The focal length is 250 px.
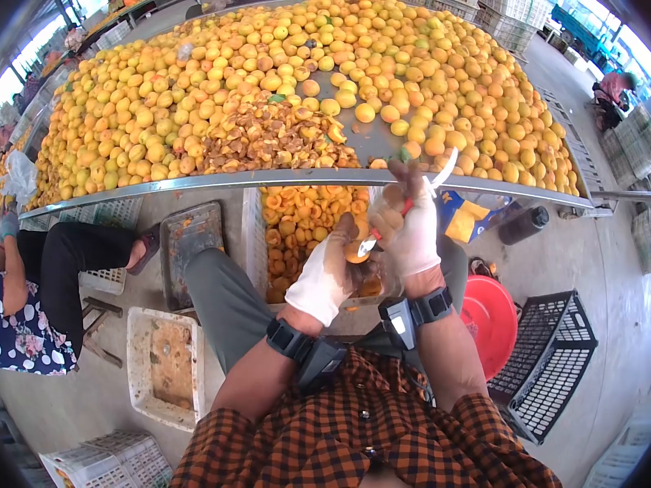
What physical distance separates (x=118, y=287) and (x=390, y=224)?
110.6 cm

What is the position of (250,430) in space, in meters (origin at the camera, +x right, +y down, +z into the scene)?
(-0.080, 0.200, 0.203)

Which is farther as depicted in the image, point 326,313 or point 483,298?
point 483,298

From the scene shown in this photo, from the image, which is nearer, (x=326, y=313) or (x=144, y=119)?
(x=326, y=313)

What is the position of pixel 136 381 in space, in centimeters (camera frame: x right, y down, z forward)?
(-71.1, 51.5, 62.4)

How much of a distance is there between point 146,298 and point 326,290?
902 millimetres

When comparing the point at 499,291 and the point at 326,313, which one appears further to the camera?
the point at 499,291

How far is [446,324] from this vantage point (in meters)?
0.270

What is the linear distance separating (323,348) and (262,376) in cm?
8.0

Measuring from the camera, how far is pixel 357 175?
40.7 cm

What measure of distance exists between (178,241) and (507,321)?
130.6 centimetres

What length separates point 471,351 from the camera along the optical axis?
0.840 ft

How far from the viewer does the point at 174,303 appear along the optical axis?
790 millimetres

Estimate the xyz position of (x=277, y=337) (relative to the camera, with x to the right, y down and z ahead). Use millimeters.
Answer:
(-55, 108, 273)

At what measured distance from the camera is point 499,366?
2.142 ft

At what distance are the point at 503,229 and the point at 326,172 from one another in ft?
2.799

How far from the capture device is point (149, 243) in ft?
2.675

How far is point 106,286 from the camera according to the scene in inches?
27.92

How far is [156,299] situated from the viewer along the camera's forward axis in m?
0.797

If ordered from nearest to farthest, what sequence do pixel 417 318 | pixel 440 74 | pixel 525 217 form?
pixel 417 318, pixel 440 74, pixel 525 217

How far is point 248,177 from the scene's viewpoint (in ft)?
1.369

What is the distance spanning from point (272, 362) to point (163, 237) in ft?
2.758

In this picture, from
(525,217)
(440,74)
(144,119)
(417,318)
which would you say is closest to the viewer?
(417,318)
